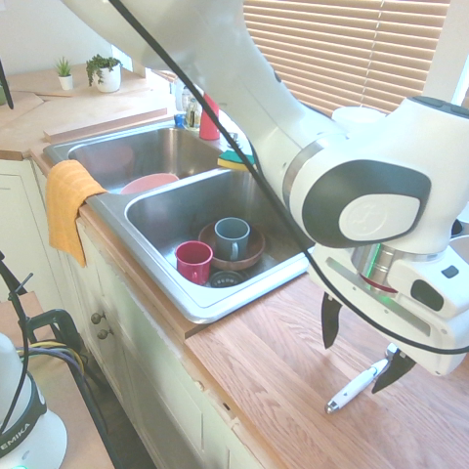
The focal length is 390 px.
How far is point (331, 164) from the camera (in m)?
0.31
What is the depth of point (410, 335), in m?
0.41
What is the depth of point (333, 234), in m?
0.32
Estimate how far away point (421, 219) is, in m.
0.33
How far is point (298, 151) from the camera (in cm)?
35.2
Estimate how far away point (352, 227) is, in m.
0.32
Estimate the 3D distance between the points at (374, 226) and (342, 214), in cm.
3.3
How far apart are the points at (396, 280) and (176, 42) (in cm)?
30.1
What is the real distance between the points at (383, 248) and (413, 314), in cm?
8.4
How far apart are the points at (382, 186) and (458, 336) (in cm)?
17.5
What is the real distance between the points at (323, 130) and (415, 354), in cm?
25.6
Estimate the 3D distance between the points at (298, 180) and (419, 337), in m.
0.22
